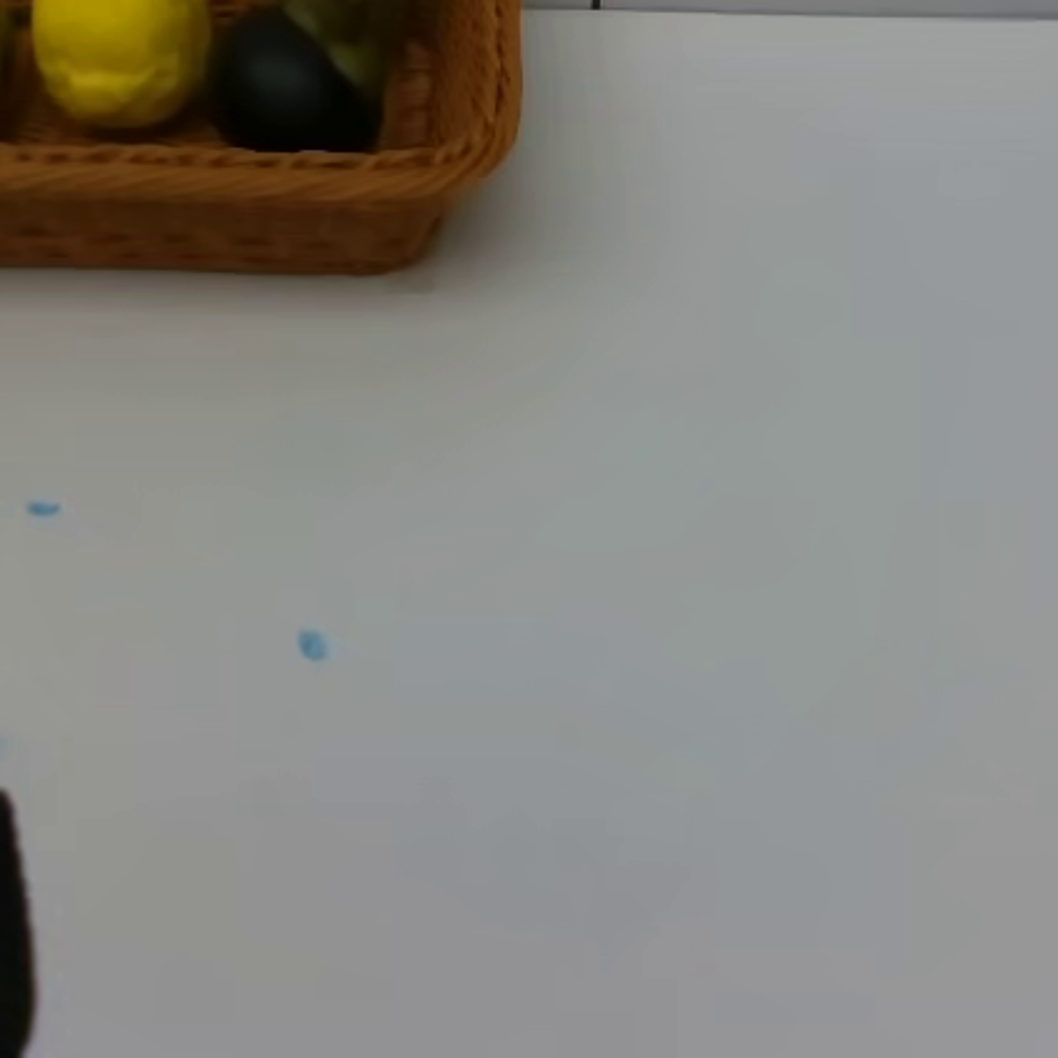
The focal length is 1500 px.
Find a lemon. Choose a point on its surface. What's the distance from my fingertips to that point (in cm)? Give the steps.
Where the fingertips would meet: at (615, 851), depth ≈ 12.0 cm
Lemon: at (118, 1), depth ≈ 53.8 cm
Ahead = object depth - fingertip depth = 53.8 - 12.0 = 41.8 cm
Right of the fingertips ≈ -16.0 cm
Down from the fingertips ≈ -19.5 cm
Total distance = √(ahead² + right² + down²) = √(41.8² + (-16.0)² + (-19.5)²) = 48.8 cm
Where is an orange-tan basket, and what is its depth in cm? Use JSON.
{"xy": [46, 193], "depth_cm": 48.6}
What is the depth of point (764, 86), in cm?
63.1
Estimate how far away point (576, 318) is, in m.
0.535
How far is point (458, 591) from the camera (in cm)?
45.4
